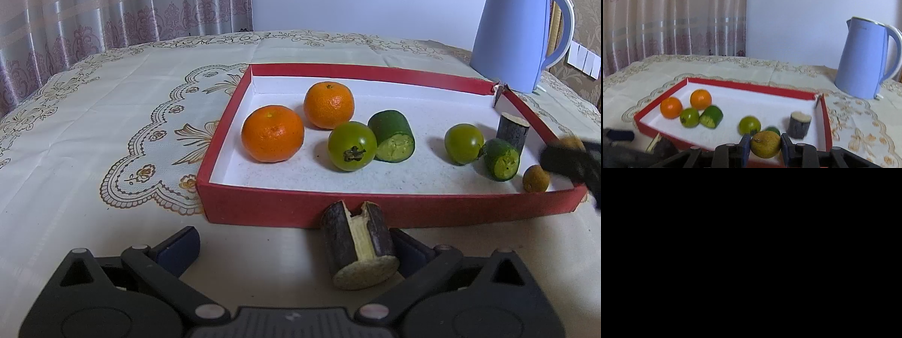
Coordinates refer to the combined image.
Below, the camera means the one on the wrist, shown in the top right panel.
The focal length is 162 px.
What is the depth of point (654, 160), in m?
0.129
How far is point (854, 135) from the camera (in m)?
0.267
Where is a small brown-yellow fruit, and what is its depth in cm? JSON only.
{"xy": [766, 144], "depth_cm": 11.9}
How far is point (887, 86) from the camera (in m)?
0.517
